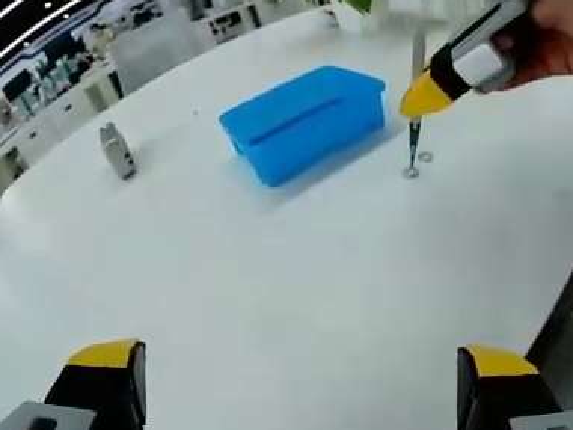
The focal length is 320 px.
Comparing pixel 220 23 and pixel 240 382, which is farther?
pixel 220 23

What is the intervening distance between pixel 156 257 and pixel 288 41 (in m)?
0.691

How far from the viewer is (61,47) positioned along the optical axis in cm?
353.4

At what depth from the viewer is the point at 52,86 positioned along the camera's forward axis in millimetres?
3633

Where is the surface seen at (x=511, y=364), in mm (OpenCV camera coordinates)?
(73, 51, 77)

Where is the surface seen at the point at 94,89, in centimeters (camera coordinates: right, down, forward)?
(-157.2, -97.0, 208.9)

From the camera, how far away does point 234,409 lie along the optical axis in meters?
0.178

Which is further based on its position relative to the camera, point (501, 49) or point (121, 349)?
point (501, 49)

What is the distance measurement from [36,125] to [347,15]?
2.456 meters

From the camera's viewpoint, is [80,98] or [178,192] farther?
[80,98]

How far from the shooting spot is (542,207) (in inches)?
7.91

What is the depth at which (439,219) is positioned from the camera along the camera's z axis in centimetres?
23.3

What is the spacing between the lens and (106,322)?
0.261 metres

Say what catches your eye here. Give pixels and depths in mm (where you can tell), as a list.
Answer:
- table [258, 255]: 267 mm
- tweezers [413, 132]

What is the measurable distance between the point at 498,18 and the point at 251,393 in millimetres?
284

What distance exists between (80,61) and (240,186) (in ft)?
17.050

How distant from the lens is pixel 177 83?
791mm

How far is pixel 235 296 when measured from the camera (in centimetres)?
24.4
